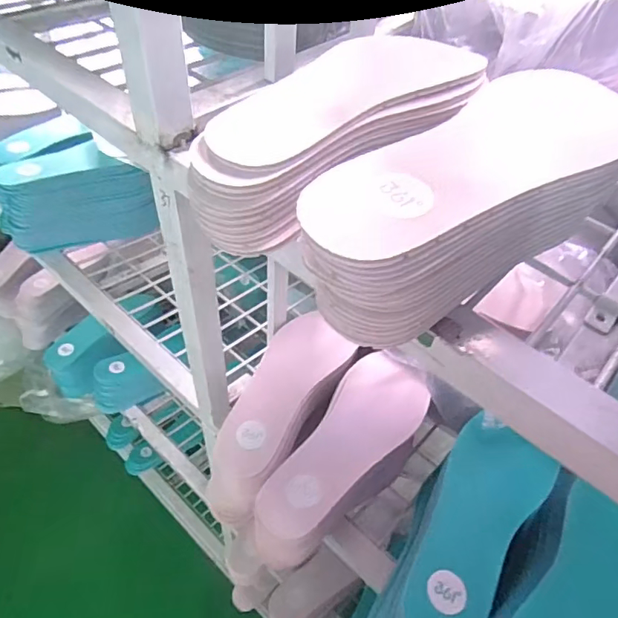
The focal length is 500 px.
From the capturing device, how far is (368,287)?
18.3cm

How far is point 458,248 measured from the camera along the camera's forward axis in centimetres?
19.2

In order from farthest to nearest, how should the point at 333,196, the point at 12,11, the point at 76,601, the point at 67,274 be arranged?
the point at 76,601, the point at 67,274, the point at 12,11, the point at 333,196

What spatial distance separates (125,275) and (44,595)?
1.25 meters

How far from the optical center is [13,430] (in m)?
1.52

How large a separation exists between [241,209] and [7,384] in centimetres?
147.7

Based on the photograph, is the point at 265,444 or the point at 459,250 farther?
the point at 265,444

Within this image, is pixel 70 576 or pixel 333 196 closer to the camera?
pixel 333 196

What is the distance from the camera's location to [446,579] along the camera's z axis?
348 mm

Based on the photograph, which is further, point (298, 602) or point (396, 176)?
point (298, 602)

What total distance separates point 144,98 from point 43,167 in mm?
443

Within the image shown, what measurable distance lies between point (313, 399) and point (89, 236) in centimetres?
43.6

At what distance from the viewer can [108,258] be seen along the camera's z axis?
724mm

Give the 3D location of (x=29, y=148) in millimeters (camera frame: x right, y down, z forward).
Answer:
(-367, -211, 656)

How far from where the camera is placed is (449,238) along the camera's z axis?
18.6cm

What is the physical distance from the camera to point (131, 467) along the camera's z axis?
118.0 cm

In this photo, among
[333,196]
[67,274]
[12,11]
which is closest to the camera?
[333,196]

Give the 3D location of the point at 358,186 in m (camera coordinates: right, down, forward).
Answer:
(0.019, -0.048, 0.194)

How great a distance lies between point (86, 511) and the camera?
5.042 ft

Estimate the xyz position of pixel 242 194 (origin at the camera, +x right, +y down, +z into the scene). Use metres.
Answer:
(-0.030, -0.052, 0.227)

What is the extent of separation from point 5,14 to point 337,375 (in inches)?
16.51

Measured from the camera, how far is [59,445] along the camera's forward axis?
1563 millimetres

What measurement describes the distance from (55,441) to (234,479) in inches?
53.71
